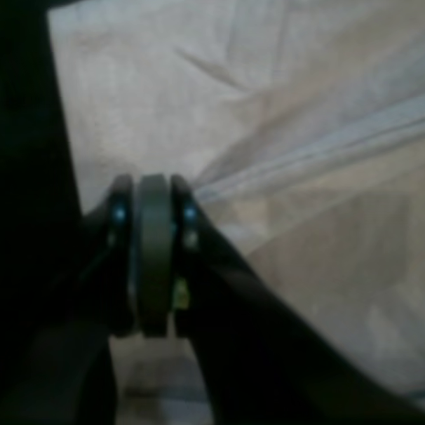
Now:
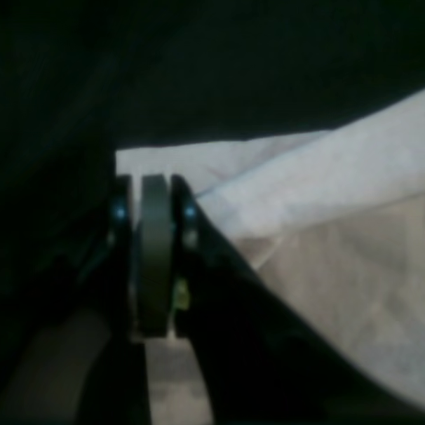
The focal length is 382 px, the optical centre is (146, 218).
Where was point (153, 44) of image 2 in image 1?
out of view
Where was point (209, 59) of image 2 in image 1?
out of view
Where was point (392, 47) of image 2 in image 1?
out of view
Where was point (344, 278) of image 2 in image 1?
[366, 137]
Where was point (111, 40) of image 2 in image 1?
out of view
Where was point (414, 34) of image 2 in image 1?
out of view
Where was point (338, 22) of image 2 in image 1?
out of view
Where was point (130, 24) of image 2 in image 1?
out of view
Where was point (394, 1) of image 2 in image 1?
out of view
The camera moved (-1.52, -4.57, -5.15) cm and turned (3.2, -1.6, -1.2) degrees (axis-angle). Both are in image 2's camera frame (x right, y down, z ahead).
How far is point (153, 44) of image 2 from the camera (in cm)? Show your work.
In image 1: out of view, so can't triangulate
Depth by eye ≈ 17.6 cm
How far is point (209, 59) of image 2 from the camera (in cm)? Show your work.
In image 1: out of view, so can't triangulate
Depth by eye ≈ 17.3 cm
